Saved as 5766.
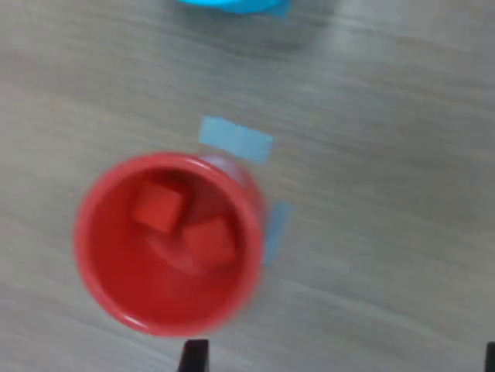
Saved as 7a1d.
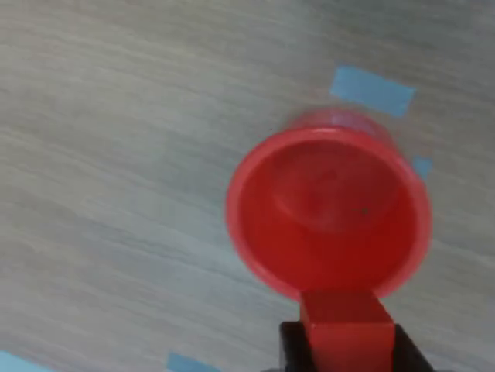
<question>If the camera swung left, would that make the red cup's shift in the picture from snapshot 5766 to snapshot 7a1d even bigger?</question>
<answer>yes</answer>
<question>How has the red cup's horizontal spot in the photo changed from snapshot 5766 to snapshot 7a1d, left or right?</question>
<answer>right</answer>
